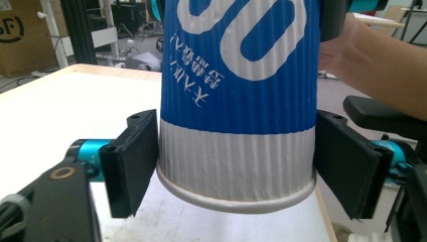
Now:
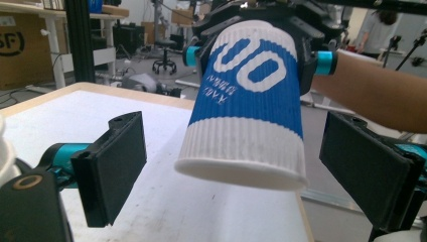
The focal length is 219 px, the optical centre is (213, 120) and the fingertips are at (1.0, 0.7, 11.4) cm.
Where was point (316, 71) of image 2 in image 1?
[351, 8]
